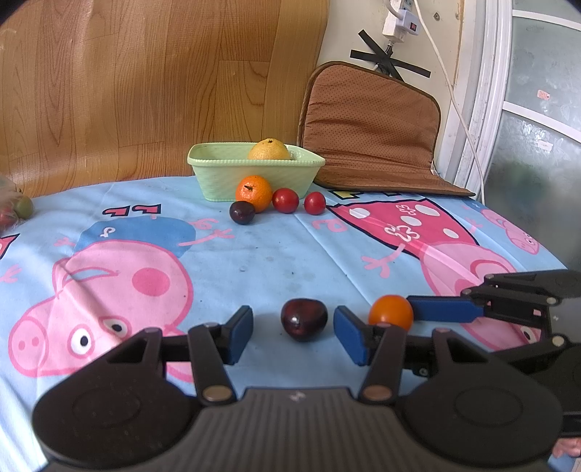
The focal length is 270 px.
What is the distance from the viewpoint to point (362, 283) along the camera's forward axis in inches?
8.18

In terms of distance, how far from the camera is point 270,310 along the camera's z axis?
0.573ft

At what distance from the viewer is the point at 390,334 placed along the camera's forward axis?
94mm

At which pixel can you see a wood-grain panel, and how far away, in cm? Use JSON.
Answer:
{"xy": [145, 80], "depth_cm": 32.0}

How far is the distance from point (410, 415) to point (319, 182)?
15.41 inches

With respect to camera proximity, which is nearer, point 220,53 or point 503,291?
point 503,291

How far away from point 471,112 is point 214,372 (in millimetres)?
784

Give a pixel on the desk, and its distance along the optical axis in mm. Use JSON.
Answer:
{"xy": [275, 254], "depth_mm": 230}

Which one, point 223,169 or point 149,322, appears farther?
point 223,169

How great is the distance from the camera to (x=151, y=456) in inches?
1.35

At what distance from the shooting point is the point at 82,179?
0.34 metres

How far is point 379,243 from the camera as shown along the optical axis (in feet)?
0.87

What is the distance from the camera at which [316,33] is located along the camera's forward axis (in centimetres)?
35.8

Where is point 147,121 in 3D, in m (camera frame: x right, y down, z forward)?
(-0.252, -0.216, 0.368)

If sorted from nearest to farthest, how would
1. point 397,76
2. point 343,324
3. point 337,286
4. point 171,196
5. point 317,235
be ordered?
point 343,324 < point 337,286 < point 317,235 < point 171,196 < point 397,76

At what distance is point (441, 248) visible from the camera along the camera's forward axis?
27.0 centimetres

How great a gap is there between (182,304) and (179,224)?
11.4 cm

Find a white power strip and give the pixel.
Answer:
(399, 18)

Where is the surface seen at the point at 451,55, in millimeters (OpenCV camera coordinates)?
(402, -506, 478)

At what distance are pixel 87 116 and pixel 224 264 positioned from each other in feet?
1.29

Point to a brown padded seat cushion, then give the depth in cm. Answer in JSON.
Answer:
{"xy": [370, 131], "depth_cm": 51.1}
